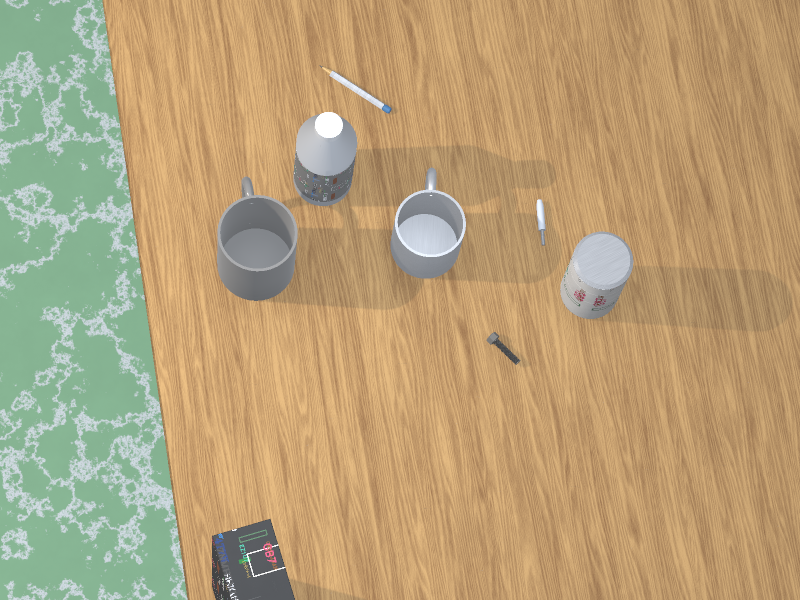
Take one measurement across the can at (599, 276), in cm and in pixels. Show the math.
Real size ≈ 6.4 cm
Edges: (569, 262), (622, 288)
Size in pixels = √((622 - 569)² + (288 - 262)²) = 59 px
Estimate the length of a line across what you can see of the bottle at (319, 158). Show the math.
Real size ≈ 6.4 cm
Edges: (295, 156), (354, 161)
Size in pixels = √((354 - 295)² + (161 - 156)²) = 59 px
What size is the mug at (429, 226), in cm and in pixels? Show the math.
Real size ≈ 10.2 cm
Edges: (415, 276), (439, 191)
Size in pixels = √((439 - 415)² + (276 - 191)²) = 88 px
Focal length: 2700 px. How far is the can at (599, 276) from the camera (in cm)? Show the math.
Depth = focal length · real size / size in pixels = 2700 · 6.4 / 59 = 292.9 cm
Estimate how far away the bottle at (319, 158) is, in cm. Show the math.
Depth = focal length · real size / size in pixels = 2700 · 6.4 / 59 = 292.9 cm
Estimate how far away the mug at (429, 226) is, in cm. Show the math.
Depth = focal length · real size / size in pixels = 2700 · 10.2 / 88 = 313.0 cm
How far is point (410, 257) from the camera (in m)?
2.986
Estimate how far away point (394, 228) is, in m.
2.983
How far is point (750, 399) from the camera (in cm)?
302.6
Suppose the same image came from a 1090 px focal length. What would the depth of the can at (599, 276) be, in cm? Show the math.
Depth = focal length · real size / size in pixels = 1090 · 6.4 / 59 = 118.2 cm
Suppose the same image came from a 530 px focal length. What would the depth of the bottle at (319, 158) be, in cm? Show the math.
Depth = focal length · real size / size in pixels = 530 · 6.4 / 59 = 57.5 cm
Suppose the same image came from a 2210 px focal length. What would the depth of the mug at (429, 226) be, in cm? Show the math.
Depth = focal length · real size / size in pixels = 2210 · 10.2 / 88 = 256.2 cm
